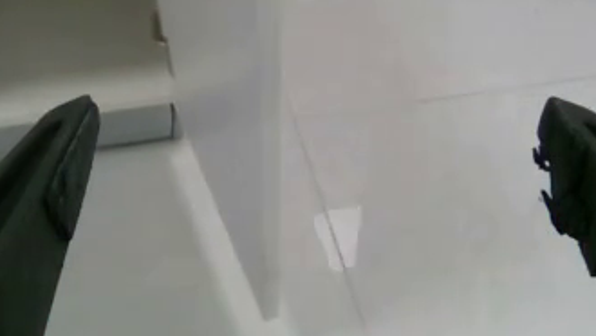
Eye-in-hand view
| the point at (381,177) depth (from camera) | 37 in |
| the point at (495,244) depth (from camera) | 34 in |
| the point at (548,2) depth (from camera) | 49 in |
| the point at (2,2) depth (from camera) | 39 in |
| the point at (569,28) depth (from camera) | 47 in |
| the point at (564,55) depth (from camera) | 45 in |
